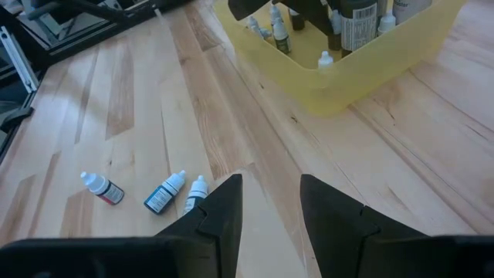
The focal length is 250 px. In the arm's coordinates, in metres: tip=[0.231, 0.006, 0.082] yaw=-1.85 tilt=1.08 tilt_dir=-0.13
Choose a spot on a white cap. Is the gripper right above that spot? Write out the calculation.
White cap: pixel (388, 19)
Where the gripper would land: (299, 252)
Offset right in the image ≈ 0.124 m
Offset up in the image ≈ 0.209 m
Image right, in the arm's axes = (cos(yaw), sin(yaw)) = (cos(-1.85), sin(-1.85)) = (-0.276, -0.961)
Image up, in the arm's axes = (-sin(yaw), cos(yaw)) = (0.961, -0.276)
Move = offset right · image right + offset up · image up = 0.124 · (-0.276, -0.961) + 0.209 · (0.961, -0.276) = (0.167, -0.177) m
Goal = tip + move = (0.231, 0.006) + (0.167, -0.177) = (0.398, -0.171) m
Length of the move = √(0.167² + (-0.177)²) = 0.243 m
Lined up (within 0.02 m)? 0.243 ≥ 0.02, so no
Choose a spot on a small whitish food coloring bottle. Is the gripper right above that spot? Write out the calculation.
Small whitish food coloring bottle: pixel (197, 193)
Where the gripper would land: (299, 252)
Offset right in the image ≈ -0.083 m
Offset up in the image ≈ 0.053 m
Image right, in the arm's axes = (cos(yaw), sin(yaw)) = (cos(-1.85), sin(-1.85)) = (-0.276, -0.961)
Image up, in the arm's axes = (-sin(yaw), cos(yaw)) = (0.961, -0.276)
Move = offset right · image right + offset up · image up = -0.083 · (-0.276, -0.961) + 0.053 · (0.961, -0.276) = (0.074, 0.065) m
Goal = tip + move = (0.231, 0.006) + (0.074, 0.065) = (0.305, 0.071) m
Length of the move = √(0.074² + 0.065²) = 0.098 m
Lined up (within 0.02 m)? 0.098 ≥ 0.02, so no
